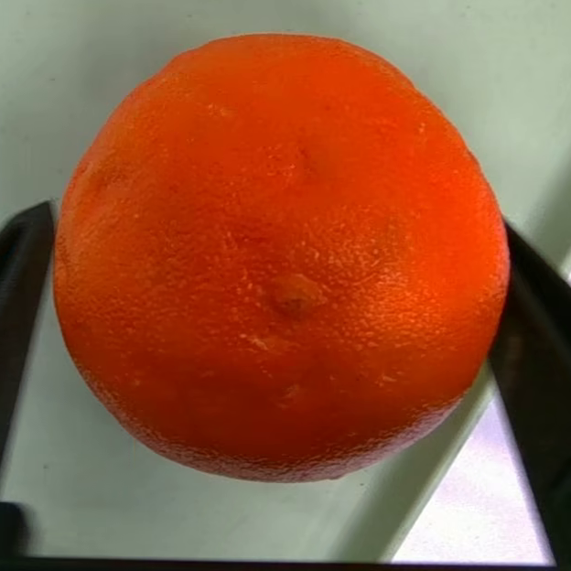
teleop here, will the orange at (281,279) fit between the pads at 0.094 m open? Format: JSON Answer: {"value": true}
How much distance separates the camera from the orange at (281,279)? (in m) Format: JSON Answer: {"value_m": 0.066}
